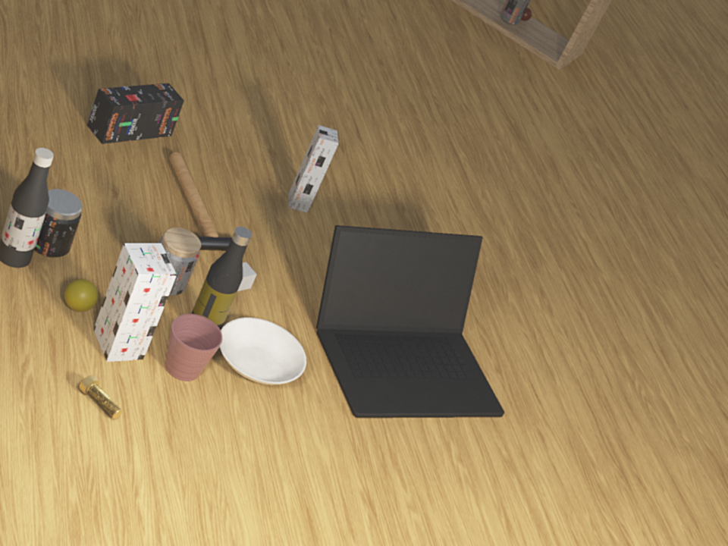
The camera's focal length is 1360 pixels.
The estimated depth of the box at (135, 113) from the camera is 2.8m.
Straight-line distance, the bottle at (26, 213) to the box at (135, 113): 0.5m.
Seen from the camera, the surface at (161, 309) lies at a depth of 2.3m.
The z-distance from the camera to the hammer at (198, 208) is 2.7m.
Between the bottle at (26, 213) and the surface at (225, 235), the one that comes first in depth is the bottle at (26, 213).
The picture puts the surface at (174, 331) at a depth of 2.3m.
